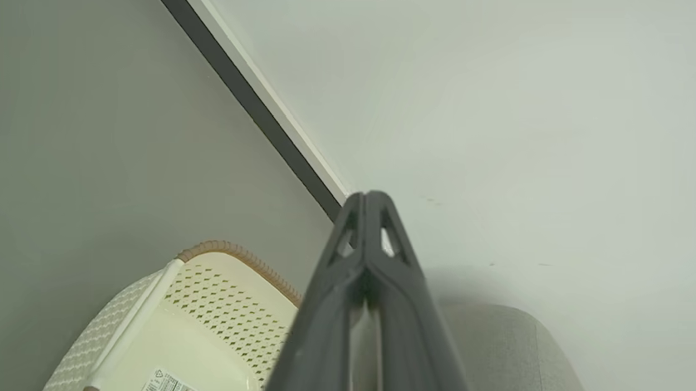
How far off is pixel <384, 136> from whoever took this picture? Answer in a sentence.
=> Its depth is about 0.657 m.
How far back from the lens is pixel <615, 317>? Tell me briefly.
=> Estimated at 0.801 m.
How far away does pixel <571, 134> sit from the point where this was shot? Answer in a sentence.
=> That's 0.576 m.
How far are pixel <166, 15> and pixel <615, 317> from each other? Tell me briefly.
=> 0.975 m
